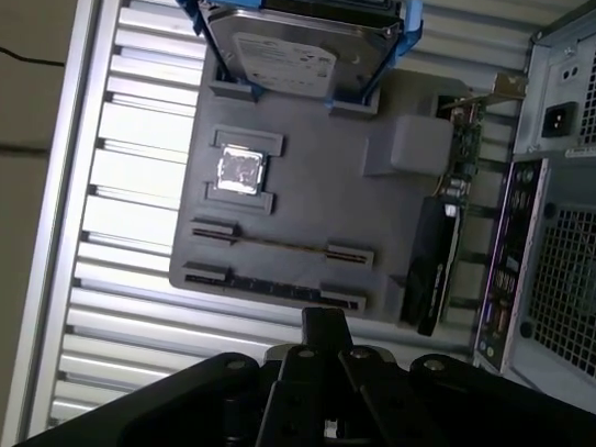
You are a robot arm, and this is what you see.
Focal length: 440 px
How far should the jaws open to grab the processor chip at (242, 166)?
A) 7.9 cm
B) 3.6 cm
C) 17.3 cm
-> B
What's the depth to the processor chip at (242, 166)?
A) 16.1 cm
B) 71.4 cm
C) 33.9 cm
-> C
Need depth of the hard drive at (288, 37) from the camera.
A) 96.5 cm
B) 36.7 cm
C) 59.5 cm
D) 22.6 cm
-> D
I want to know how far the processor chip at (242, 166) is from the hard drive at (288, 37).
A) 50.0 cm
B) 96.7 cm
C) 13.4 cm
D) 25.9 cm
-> C
